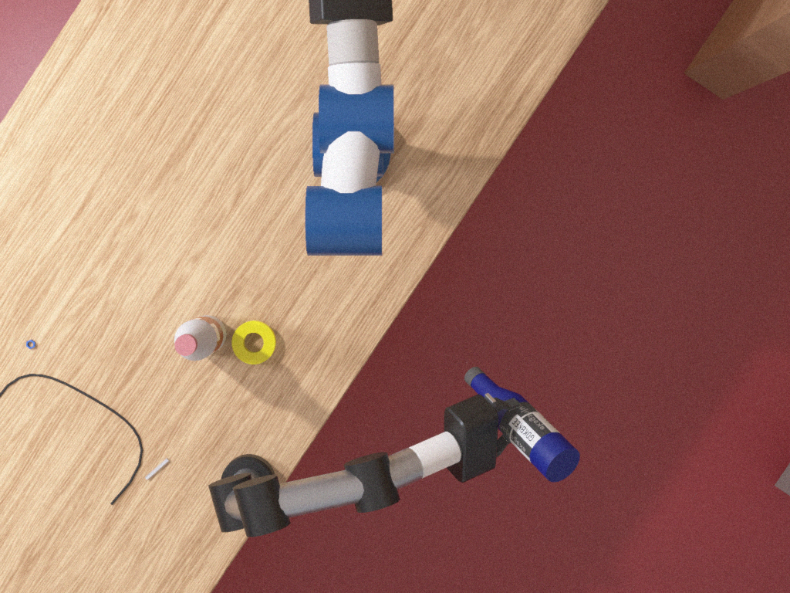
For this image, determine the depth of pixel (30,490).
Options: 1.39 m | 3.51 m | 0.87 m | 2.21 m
2.21 m
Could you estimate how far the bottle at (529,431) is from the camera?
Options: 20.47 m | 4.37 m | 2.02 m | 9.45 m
2.02 m
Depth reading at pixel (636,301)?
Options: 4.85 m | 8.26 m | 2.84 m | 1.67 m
2.84 m
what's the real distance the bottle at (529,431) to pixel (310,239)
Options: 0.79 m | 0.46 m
0.46 m
